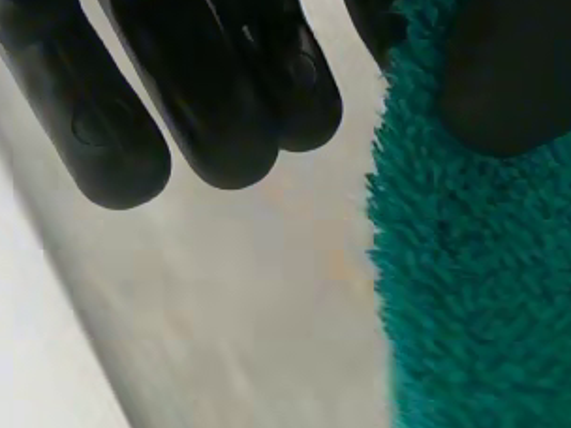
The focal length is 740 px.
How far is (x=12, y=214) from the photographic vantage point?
670 millimetres

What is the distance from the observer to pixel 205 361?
60.5cm

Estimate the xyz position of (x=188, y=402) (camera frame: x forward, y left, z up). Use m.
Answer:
(0.603, 0.078, -0.152)

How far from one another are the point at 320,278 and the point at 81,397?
0.702 feet

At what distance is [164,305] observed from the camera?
24.68 inches

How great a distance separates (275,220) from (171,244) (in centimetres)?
9.5

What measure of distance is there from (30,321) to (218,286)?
155mm

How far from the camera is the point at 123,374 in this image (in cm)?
62.8

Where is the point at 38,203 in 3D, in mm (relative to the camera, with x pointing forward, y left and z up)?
(690, 228, 10)

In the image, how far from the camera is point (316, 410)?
0.566 m

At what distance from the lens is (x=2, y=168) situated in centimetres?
69.9

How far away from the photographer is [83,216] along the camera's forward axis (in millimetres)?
670

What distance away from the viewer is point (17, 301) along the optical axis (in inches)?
24.11

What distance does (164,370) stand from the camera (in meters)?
0.616

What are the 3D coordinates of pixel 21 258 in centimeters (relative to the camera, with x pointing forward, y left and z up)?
(64.7, 22.8, -3.8)
